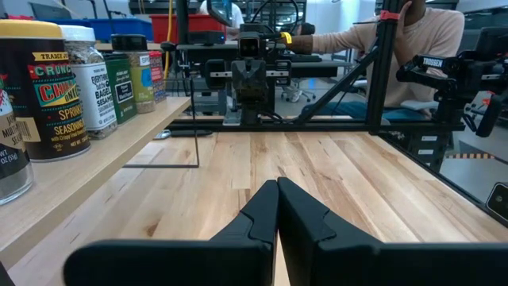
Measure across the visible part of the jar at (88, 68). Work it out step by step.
Actual span ≈ 10.7 cm
Opposite edges: (77, 26), (106, 136)
Apparent span = √((106 - 77)² + (136 - 26)²) = 114 px
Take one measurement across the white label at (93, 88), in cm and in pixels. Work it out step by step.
Actual span ≈ 6.4 cm
Opposite edges: (87, 64), (103, 128)
Apparent span = √((103 - 87)² + (128 - 64)²) = 66 px
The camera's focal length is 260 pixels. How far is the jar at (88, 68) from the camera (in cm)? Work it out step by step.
Depth = focal length · actual span / apparent span = 260 · 10.7 / 114 = 24.4 cm
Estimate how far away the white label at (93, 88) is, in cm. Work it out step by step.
Depth = focal length · actual span / apparent span = 260 · 6.4 / 66 = 25.2 cm
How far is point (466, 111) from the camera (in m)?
0.785
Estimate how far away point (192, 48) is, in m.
1.132
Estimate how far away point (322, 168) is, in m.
0.546
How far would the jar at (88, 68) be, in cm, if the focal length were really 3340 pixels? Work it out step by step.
Depth = focal length · actual span / apparent span = 3340 · 10.7 / 114 = 313.5 cm
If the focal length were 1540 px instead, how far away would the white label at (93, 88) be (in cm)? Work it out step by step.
Depth = focal length · actual span / apparent span = 1540 · 6.4 / 66 = 149.3 cm
